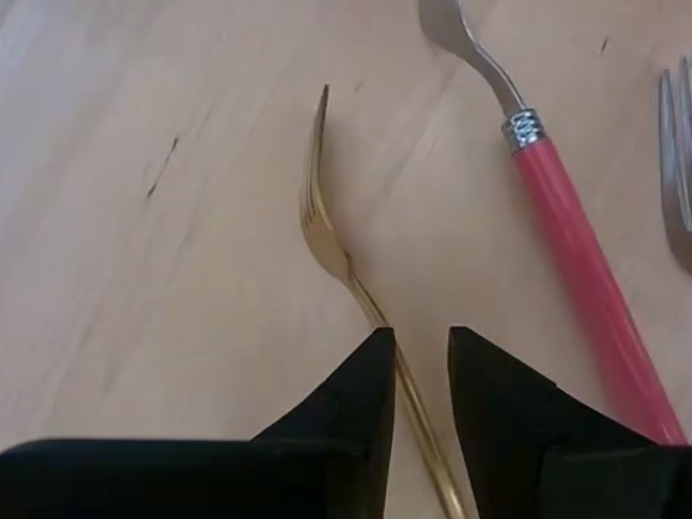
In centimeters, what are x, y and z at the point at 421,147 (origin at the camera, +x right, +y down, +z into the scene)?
(2.2, -3.3, 13.6)

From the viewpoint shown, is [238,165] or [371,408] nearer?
[371,408]

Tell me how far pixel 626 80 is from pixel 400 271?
0.085m

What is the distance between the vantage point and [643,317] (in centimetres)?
12.3

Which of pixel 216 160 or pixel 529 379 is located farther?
pixel 216 160

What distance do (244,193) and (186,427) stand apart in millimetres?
71

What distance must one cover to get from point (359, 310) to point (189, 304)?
5.1 centimetres

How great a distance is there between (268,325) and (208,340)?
0.019m

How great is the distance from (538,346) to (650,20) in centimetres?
9.9

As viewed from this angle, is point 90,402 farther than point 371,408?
Yes

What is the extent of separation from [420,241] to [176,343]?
0.258 feet

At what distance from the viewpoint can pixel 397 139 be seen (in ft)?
0.451

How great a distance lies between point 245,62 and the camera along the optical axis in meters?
0.147

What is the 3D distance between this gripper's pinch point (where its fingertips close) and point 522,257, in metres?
0.044

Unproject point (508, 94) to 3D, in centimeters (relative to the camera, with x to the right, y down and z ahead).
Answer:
(4.5, -4.6, 12.8)

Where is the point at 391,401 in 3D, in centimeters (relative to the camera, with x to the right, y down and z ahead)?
(0.8, 2.5, 8.3)

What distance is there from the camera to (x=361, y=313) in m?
0.135

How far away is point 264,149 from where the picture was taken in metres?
0.144

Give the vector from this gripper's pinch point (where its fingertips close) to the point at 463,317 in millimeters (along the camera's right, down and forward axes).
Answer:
(16, -4, 22)

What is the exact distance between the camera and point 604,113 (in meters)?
0.129

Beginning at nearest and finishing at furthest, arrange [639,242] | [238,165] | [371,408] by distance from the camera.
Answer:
[371,408] → [639,242] → [238,165]

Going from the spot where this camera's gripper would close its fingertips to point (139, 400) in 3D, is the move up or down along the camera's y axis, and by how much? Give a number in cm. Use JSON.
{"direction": "down", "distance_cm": 2.2}

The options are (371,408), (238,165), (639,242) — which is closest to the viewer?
(371,408)

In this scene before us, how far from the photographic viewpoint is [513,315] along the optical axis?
0.128m

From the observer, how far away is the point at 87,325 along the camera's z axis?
14.8 centimetres

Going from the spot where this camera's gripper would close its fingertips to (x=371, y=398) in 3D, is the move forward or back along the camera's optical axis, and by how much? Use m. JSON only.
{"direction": "back", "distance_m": 0.040}

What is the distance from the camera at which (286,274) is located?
0.457 ft
